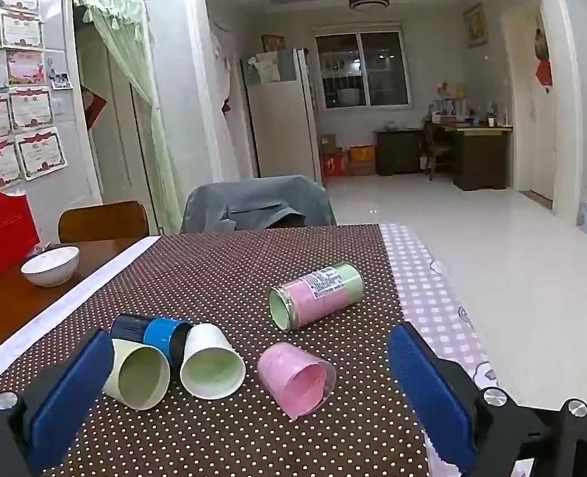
sensor-to-white cup near [211, 361] distance ... 36.9 cm
Euclidean the white cup near [211, 361]–the point at [486, 273] ... 204.2 cm
distance to the point at [486, 273] minus distance to the pink cup near [294, 380] ... 158.8 cm
distance between the pale green cup near [138, 380] and the point at [250, 44] ... 451.1 cm
lens-to-pale green cup near [138, 380] distance ... 36.7 cm
distance camera to the point at [289, 105] ... 373.3 cm
